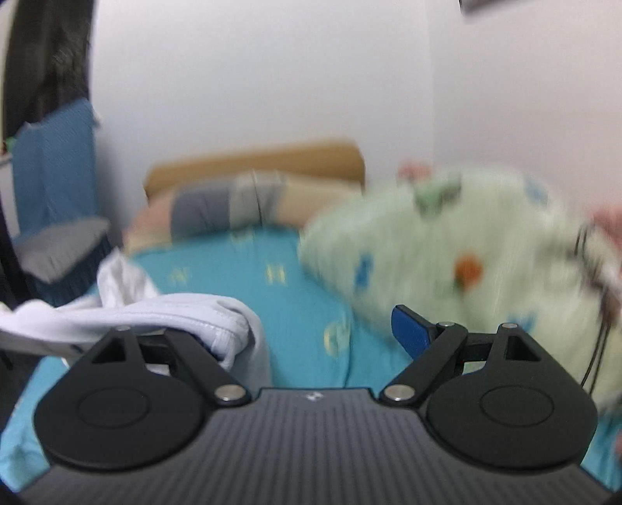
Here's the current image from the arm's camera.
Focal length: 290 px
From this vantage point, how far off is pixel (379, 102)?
95.9 cm

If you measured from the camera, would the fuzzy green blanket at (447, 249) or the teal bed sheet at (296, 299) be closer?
the fuzzy green blanket

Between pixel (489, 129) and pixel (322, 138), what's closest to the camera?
pixel (489, 129)

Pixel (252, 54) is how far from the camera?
88.1 cm

